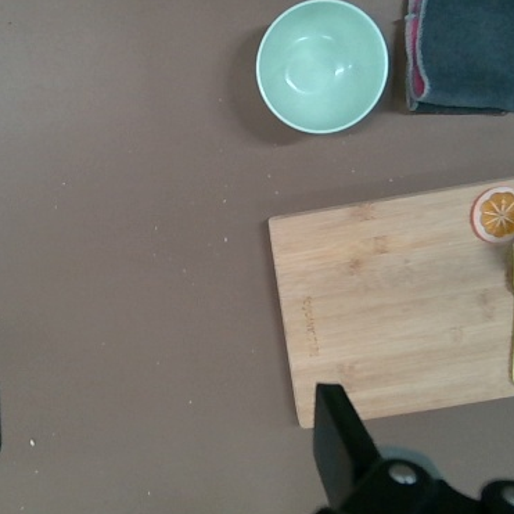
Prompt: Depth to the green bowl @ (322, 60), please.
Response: Around 520 millimetres.

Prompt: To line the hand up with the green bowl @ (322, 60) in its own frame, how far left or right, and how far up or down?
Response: You'd move 136 millimetres right and 154 millimetres up.

